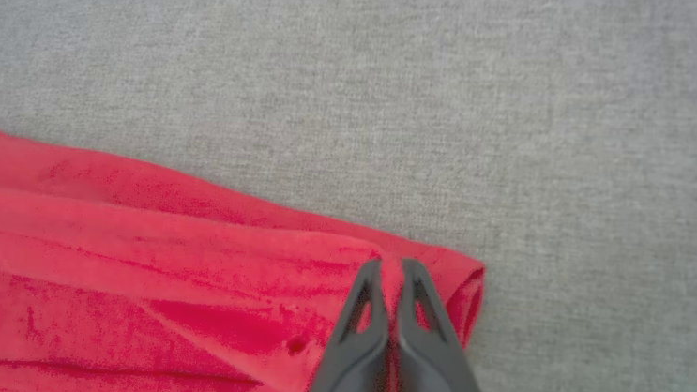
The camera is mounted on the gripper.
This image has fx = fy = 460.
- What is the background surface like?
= It is a plain grey surface that looks like woven fabric.
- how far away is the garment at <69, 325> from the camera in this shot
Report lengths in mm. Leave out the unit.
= 189
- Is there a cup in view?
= No, there is no cup in view.
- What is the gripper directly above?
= A red cloth
